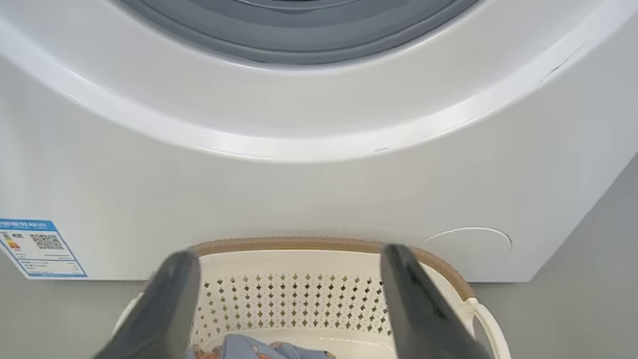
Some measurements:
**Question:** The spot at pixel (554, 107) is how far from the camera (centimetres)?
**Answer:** 33.0 centimetres

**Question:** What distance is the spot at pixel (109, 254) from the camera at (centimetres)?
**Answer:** 44.6 centimetres

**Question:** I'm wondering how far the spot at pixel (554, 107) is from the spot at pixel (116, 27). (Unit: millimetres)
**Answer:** 302 millimetres

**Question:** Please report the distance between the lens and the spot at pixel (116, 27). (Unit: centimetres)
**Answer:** 28.7 centimetres

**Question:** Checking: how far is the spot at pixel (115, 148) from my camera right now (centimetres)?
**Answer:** 33.8 centimetres

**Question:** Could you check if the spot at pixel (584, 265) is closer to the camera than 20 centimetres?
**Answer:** no

